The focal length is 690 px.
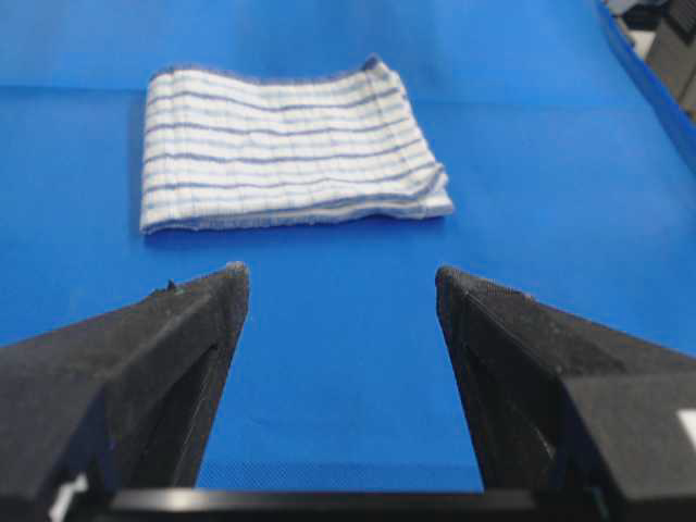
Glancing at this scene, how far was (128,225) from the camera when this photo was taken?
41.4 centimetres

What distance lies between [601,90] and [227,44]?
0.314 m

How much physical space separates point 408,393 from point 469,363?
22.0 cm

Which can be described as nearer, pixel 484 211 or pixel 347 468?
pixel 347 468

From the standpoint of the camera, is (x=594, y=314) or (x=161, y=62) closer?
(x=594, y=314)

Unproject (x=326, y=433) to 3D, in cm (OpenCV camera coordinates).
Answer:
(-0.4, 8.5, 33.2)

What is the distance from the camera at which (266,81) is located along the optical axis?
0.504m

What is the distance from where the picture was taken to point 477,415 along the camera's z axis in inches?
5.30

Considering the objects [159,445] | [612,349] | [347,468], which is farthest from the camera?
[347,468]

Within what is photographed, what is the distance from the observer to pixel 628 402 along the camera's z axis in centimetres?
7.8

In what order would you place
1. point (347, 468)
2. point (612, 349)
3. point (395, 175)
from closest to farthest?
point (612, 349)
point (347, 468)
point (395, 175)

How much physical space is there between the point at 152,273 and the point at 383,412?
0.497 ft

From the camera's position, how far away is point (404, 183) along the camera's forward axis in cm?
44.3

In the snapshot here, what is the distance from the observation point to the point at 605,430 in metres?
0.074

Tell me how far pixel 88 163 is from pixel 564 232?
0.312 m

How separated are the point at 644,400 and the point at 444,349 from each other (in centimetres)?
29.8

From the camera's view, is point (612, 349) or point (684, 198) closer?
point (612, 349)

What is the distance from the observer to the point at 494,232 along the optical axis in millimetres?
441

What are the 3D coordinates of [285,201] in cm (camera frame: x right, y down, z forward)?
(-3.0, -3.3, 41.5)

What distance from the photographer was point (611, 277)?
423 mm

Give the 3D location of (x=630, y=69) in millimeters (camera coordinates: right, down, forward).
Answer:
(256, -163, 598)

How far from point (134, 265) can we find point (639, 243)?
0.317 m

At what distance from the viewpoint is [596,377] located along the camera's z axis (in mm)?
83
